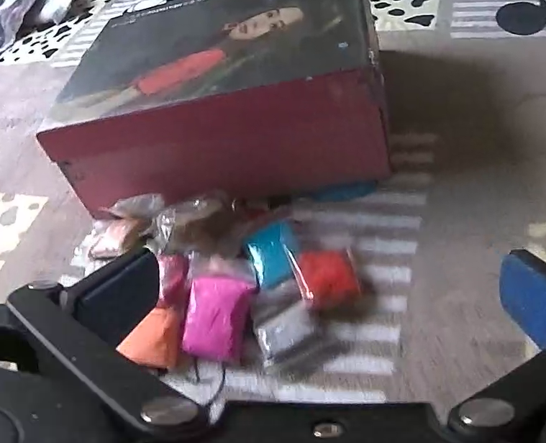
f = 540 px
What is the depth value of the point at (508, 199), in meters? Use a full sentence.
From the viewpoint of this photo, the point at (508, 199) is 0.373 m away.

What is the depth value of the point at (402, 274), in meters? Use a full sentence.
From the viewpoint of this photo, the point at (402, 274) is 0.361 m away.

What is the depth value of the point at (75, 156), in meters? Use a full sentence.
From the viewpoint of this photo, the point at (75, 156) is 0.433 m away.

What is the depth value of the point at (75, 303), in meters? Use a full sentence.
From the viewpoint of this photo, the point at (75, 303) is 0.098 m away.

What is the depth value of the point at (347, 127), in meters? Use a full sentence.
From the viewpoint of this photo, the point at (347, 127) is 0.385 m away.

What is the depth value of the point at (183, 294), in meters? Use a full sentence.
From the viewpoint of this photo, the point at (183, 294) is 0.370 m away.

